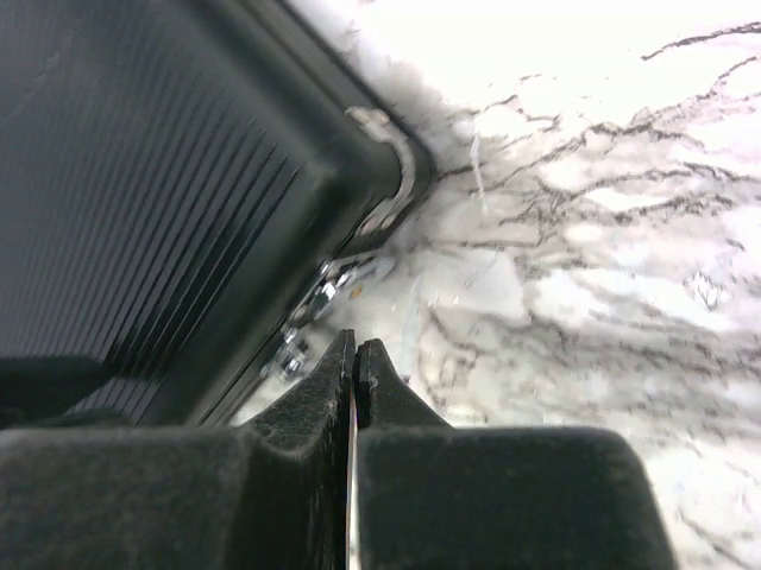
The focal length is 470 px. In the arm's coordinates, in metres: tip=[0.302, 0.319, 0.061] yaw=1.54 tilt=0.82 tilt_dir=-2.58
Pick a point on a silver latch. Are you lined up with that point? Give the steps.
Silver latch: pixel (373, 121)
Where the gripper would land if it went straight down: (428, 315)
Offset right in the picture: about 0.002 m
Offset up in the picture: about 0.070 m
Picture right, in the arm's axes = (cos(yaw), sin(yaw)) = (cos(1.54), sin(1.54)) = (0.031, 1.000)
Picture up, in the arm's axes = (-sin(yaw), cos(yaw)) = (-1.000, 0.031)
Move = offset right * picture right + offset up * picture up = 0.002 * (0.031, 1.000) + 0.070 * (-1.000, 0.031) = (-0.070, 0.004) m
New position = tip + move = (0.302, 0.319) + (-0.070, 0.004) = (0.232, 0.323) m
Distance to move = sqrt((-0.070)^2 + 0.004^2) = 0.070 m
Lined up (within 0.02 m)? 0.070 >= 0.02, so no
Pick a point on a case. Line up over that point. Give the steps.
Case: pixel (196, 157)
Where the gripper would land if it went straight down: (428, 315)
Offset right in the picture: about -0.045 m
Offset up in the picture: about 0.061 m
Picture right, in the arm's axes = (cos(yaw), sin(yaw)) = (cos(1.54), sin(1.54)) = (0.031, 1.000)
Picture up, in the arm's axes = (-sin(yaw), cos(yaw)) = (-1.000, 0.031)
Move = offset right * picture right + offset up * picture up = -0.045 * (0.031, 1.000) + 0.061 * (-1.000, 0.031) = (-0.062, -0.043) m
New position = tip + move = (0.302, 0.319) + (-0.062, -0.043) = (0.240, 0.276) m
Distance to move = sqrt((-0.062)^2 + (-0.043)^2) = 0.075 m
Already lined up (within 0.02 m)? 0.075 >= 0.02, so no
